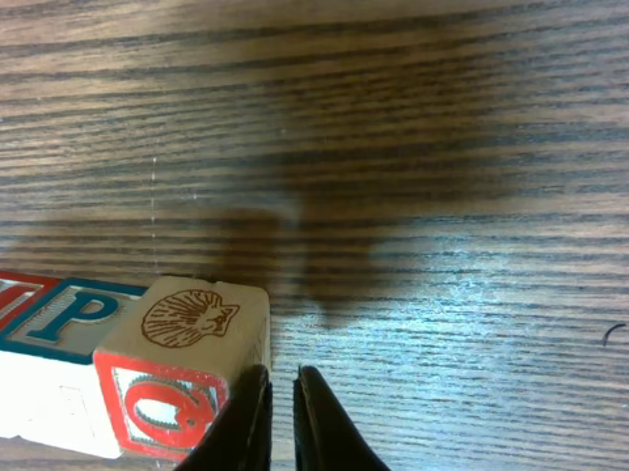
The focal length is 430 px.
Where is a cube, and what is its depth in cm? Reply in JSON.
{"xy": [43, 344], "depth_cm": 9.7}
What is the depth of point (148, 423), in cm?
9.2
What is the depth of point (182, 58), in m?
0.086
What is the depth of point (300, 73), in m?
0.082
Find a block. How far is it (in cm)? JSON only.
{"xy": [181, 347], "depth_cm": 8.8}
